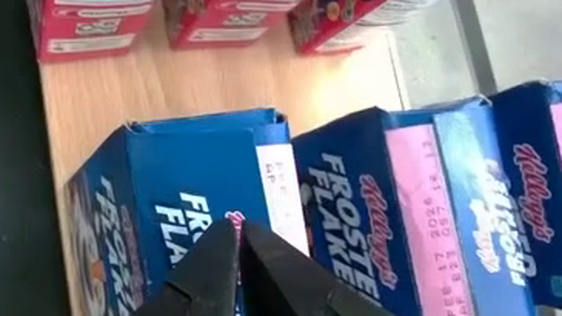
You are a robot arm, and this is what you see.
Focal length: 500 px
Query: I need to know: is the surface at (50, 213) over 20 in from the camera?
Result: no
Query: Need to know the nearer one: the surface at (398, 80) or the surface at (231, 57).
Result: the surface at (231, 57)
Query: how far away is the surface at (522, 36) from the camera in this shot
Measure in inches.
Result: about 69.0 in
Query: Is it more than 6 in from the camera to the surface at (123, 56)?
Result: yes
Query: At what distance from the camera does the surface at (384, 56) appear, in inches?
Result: about 11.9 in
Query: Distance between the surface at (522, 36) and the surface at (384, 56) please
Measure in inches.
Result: about 64.8 in
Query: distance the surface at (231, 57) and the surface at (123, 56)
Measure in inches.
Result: about 2.2 in
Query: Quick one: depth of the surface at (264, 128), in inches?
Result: about 5.1 in
